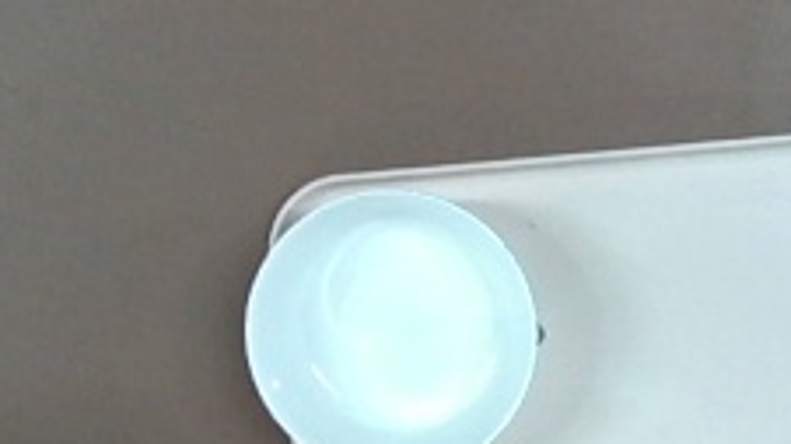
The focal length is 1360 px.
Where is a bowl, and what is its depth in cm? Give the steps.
Location: (390, 312)
Edges: (246, 333), (537, 333)
Span in the image = 537 - 246 = 291 px
Physical span ~ 12.1 cm
Distance = focal length * physical span / span in the image = 1360 * 12.1 / 291 = 56.5 cm
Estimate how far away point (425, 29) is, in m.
0.59
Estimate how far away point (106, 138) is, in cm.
59.1
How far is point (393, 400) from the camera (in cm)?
59.6
